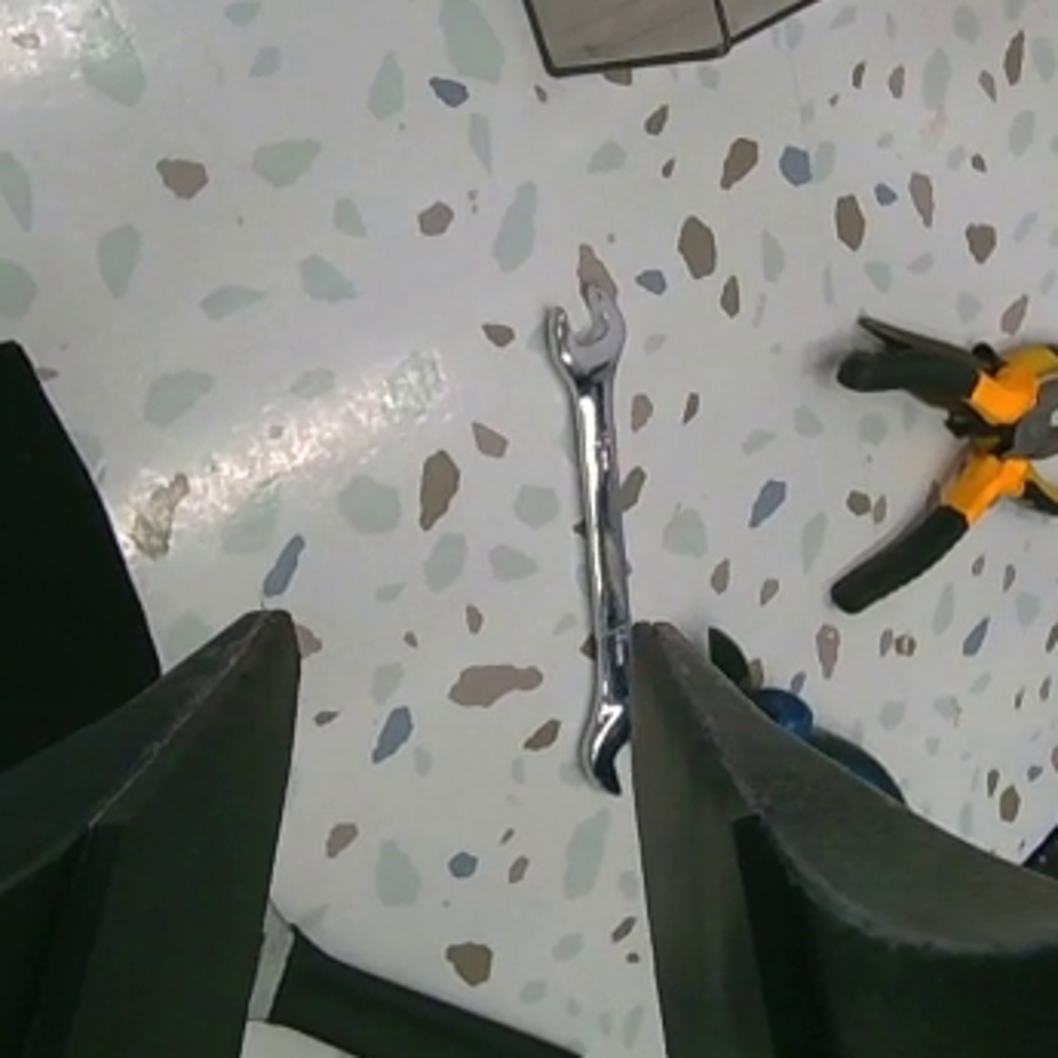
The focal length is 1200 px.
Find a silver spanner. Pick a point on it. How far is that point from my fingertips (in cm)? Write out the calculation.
Where the fingertips would meet: pixel (459, 637), depth ≈ 14.8 cm
Silver spanner: pixel (584, 354), depth ≈ 33.1 cm
Ahead = object depth − fingertip depth = 33.1 − 14.8 = 18.3 cm
Right of the fingertips ≈ 2.4 cm
Down from the fingertips ≈ -4.8 cm
Total distance = √(ahead² + right² + down²) = √(18.3² + 2.4² + (-4.8)²) = 19.1 cm
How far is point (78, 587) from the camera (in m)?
0.246
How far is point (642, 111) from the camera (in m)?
0.337
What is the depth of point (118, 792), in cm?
8.7
